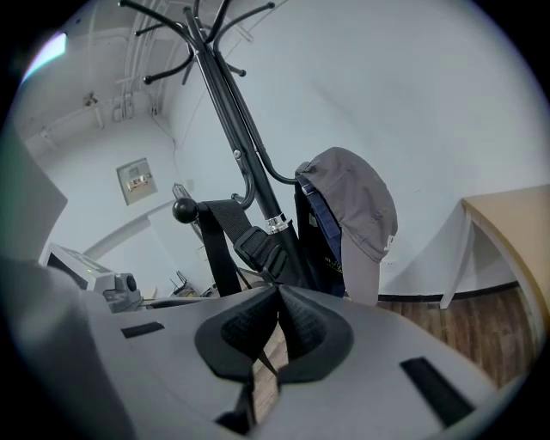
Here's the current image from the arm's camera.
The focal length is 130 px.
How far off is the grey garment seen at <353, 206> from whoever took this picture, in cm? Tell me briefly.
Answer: 16.6 cm.
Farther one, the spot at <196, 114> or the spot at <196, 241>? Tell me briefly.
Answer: The spot at <196, 241> is the more distant one.
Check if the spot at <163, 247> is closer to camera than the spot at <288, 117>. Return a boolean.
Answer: false
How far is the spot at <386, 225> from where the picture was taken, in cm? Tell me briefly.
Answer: Maybe 15.9 cm.
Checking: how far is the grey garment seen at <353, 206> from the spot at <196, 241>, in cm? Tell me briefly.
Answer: It comes to 218.0 cm.
